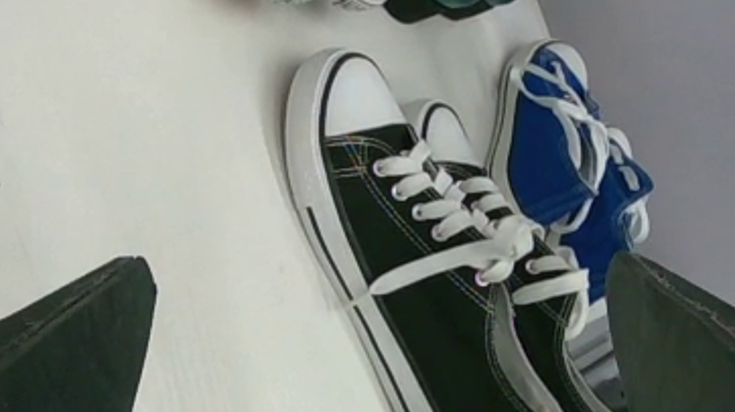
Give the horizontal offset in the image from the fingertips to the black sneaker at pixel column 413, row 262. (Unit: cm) right by 2.0
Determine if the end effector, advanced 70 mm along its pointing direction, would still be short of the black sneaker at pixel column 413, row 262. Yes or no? Yes
